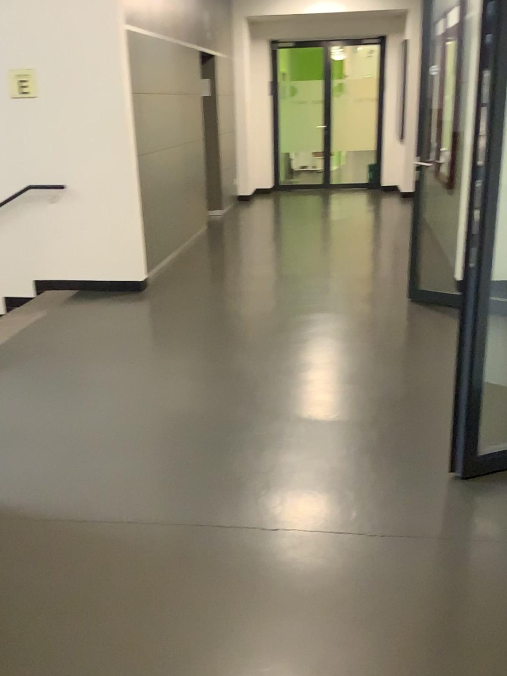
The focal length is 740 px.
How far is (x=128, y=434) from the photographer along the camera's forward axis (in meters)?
3.54

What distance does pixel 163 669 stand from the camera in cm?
204

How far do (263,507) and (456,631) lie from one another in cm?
93

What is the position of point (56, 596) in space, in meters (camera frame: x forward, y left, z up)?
(2.36, 0.64, -0.84)

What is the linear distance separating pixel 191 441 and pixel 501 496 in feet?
4.59

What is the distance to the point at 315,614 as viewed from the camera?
2.25 meters

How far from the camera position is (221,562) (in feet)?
8.28

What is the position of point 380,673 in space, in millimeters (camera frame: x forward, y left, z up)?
(2004, -351, -924)

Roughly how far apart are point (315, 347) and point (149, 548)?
2.32m

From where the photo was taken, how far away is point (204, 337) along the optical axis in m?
4.98

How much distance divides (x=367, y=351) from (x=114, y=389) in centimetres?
158

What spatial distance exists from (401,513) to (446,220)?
6.44 feet

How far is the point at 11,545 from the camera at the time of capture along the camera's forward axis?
2.65m

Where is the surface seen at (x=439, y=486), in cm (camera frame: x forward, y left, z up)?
(299, -76, -61)

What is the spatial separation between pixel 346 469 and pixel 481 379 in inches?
40.7

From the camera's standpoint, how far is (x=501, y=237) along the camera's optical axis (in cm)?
355

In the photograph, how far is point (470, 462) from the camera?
302cm

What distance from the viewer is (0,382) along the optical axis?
4.26 meters
